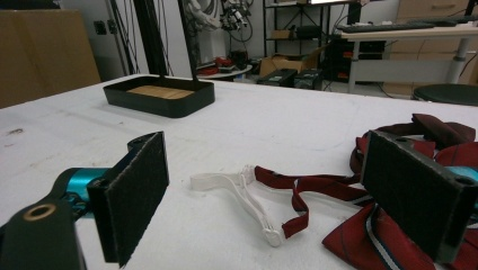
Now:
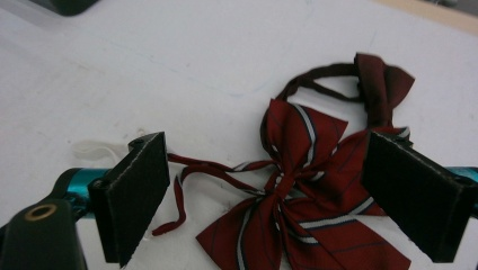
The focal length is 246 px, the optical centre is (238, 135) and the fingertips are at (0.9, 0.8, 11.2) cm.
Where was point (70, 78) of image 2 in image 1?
[180, 146]
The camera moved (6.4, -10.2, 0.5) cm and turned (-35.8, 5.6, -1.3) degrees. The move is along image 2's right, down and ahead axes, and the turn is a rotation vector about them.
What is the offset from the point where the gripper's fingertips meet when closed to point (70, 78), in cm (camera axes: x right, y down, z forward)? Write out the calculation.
Match in image 1: (180, 146)
Lens distortion: small
Without the rotation = (180, 146) rotated by (35.8, -5.6, 1.3) degrees = (140, -31)
Disparity in y = -31 - 78 = -109 px
Pixels from centre = -31 - 135 = -166 px
Depth = (focal length * move down - pixels from centre * move ahead) / disparity = (246 * (-10.2) - (-166) * 0.5) / (-109) = (-2509.2 - (-83)) / (-109) = -2426.2 / (-109) = 22.3 cm
Right of the camera ≈ -15.4 cm
Down from the camera ≈ -5.3 cm
Offset = (right, down, depth) - fingertips = (-15.4, -5.3, 22.3) - (0.9, 0.8, 11.2) = (-16.3, -6.1, 11.1) cm
Would closing now pinch that exact spot? no
